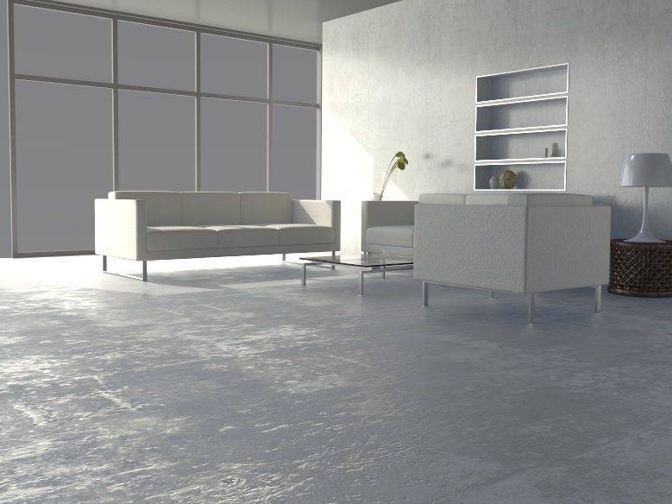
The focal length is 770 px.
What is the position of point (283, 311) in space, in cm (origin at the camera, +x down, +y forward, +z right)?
(33, 422, -29)

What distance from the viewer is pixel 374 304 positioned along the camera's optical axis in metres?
4.51

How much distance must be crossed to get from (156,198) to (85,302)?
1.86m

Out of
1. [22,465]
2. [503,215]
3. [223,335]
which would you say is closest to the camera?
[22,465]

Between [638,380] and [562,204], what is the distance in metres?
1.54

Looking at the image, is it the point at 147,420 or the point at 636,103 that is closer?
the point at 147,420

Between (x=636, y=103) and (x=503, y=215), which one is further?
(x=636, y=103)

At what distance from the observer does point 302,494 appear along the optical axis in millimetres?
1647

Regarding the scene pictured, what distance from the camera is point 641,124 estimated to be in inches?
214

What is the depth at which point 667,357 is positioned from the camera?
10.1ft

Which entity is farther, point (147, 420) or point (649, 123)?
point (649, 123)

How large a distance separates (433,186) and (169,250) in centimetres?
262

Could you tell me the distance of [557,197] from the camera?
13.2 ft

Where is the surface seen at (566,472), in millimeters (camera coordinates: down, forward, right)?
(515, 1791, 538)

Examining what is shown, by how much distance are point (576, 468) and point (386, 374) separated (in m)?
1.02

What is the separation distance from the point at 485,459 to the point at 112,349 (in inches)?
71.1

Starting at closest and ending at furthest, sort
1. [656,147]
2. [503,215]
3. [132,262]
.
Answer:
[503,215]
[656,147]
[132,262]

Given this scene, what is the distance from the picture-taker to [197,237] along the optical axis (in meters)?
5.77

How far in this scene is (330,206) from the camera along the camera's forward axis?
661cm

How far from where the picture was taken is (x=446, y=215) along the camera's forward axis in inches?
165

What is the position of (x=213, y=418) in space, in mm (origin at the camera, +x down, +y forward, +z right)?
(476, 2203, -351)

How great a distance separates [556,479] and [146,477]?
933 mm

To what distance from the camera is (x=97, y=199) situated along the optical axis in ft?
19.8
